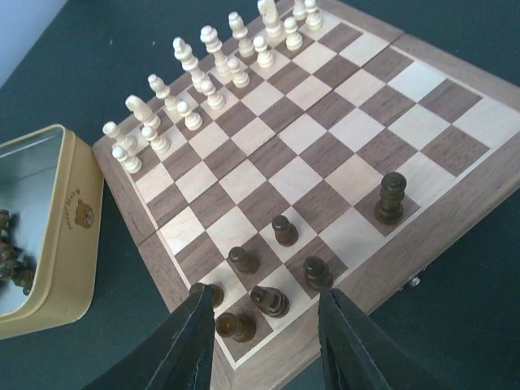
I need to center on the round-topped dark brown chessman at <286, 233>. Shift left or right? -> right
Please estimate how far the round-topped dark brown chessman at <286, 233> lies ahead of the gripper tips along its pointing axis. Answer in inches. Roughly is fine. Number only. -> 4
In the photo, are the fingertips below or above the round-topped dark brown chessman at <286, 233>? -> below
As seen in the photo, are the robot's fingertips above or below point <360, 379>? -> above
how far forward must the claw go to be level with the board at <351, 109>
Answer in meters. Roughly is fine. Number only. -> 0.19
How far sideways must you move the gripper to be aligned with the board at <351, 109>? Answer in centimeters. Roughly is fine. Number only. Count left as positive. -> -7
